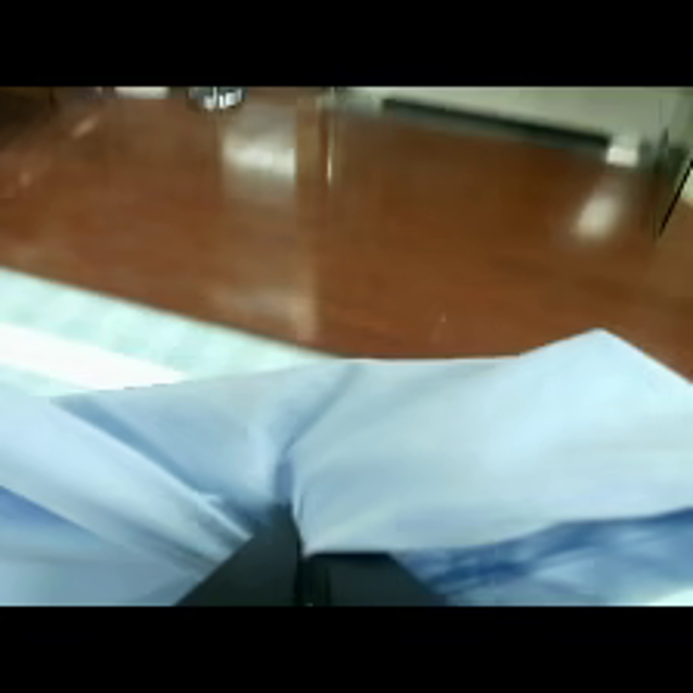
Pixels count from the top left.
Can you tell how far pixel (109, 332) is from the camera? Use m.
0.962 metres.

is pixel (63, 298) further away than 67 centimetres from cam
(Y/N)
Y.

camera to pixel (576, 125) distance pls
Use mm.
1389 millimetres.

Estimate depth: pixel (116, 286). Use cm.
103.7 centimetres.

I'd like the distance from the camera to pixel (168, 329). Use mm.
970 millimetres.

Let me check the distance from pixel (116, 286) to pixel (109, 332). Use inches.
4.2 inches.

